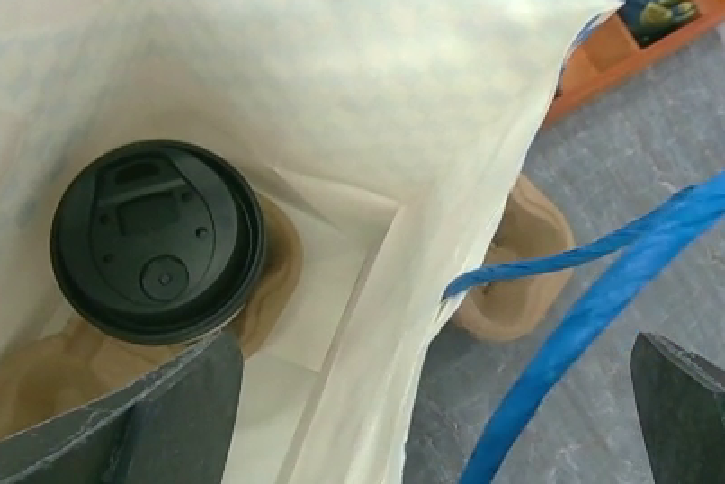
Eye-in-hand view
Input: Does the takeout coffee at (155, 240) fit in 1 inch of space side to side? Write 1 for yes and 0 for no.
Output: 0
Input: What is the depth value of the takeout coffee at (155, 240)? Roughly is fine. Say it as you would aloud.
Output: Eleven inches.
